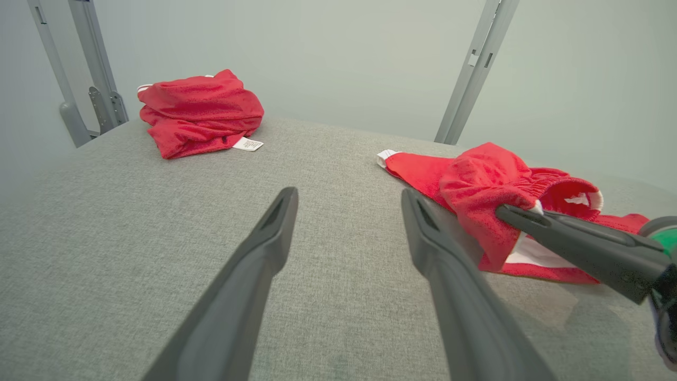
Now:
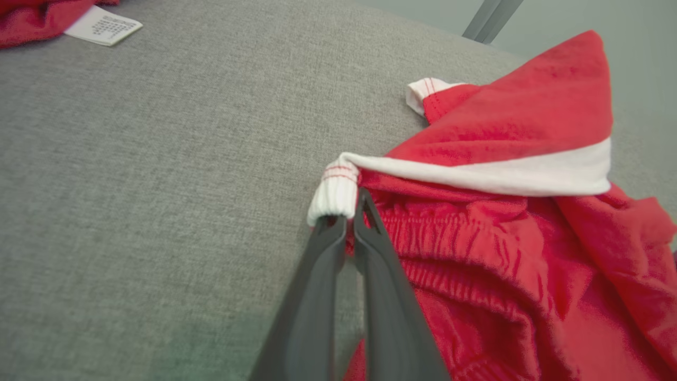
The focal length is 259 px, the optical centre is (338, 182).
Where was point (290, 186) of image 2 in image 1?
[334, 194]
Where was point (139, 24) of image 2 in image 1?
[262, 143]
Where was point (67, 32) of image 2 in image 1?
[234, 146]
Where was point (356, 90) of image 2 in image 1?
[359, 163]
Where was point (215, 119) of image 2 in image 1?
[301, 174]
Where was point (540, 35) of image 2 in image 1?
[490, 135]
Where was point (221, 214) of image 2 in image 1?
[309, 202]
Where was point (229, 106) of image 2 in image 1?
[305, 170]
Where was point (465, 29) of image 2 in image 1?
[434, 137]
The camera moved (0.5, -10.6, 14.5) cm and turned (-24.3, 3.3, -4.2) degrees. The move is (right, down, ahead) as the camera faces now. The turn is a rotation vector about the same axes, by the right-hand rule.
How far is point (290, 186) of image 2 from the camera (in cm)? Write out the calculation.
Same point in image 1: (334, 194)
Lens distortion: small
Corrected for the turn = (334, 194) rotated by (24.3, -3.3, 4.2) degrees = (321, 78)
Disparity in y = 78 − 186 = -108 px
Pixels from centre = 78 − 182 = -104 px
Depth = (focal length × move down − pixels from centre × move ahead) ÷ disparity = (259 × (-10.6) − (-104) × 14.5) ÷ (-108) = (-2745.4 − (-1508)) ÷ (-108) = -1237.4 ÷ (-108) = 11.5 cm
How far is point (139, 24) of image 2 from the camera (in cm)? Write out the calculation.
Same point in image 1: (262, 143)
Lens distortion: too large to triangulate
Depth by eye ≈ 14.8 cm
